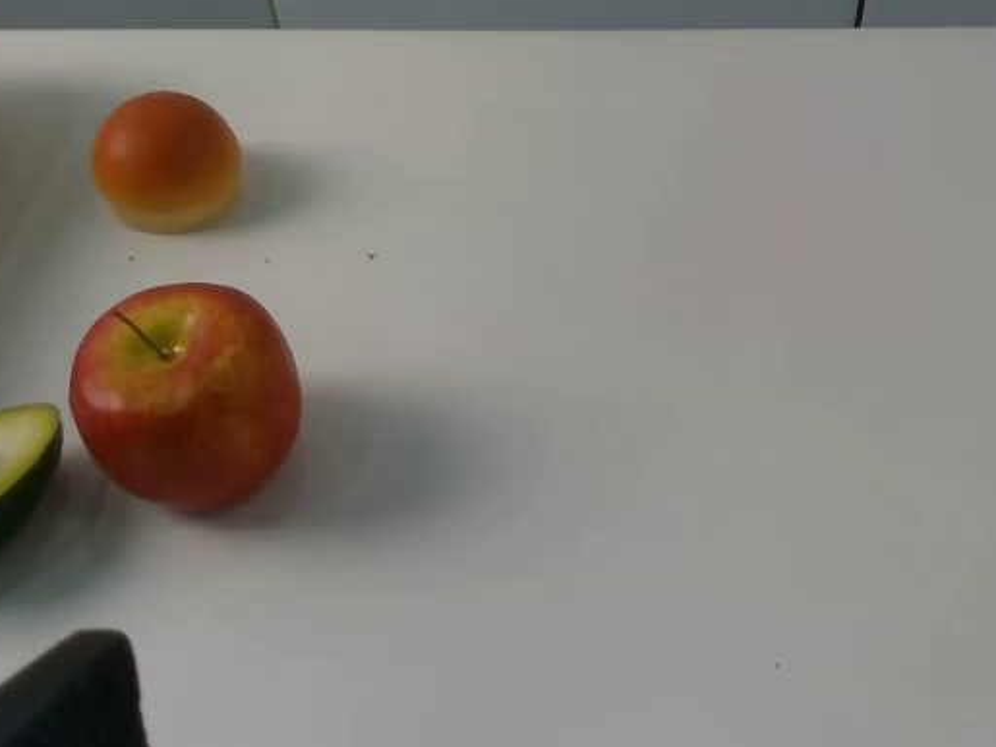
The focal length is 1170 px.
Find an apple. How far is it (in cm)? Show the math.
Location: (188, 399)
Edges: (135, 294), (239, 502)
Span in the image = sqrt((239 - 135)**2 + (502 - 294)**2) = 233 px
Physical span ~ 8.3 cm
Distance = focal length * physical span / span in the image = 1170 * 8.3 / 233 = 41.7 cm
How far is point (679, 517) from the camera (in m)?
0.43
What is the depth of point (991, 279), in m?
0.51
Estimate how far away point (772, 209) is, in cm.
54.2
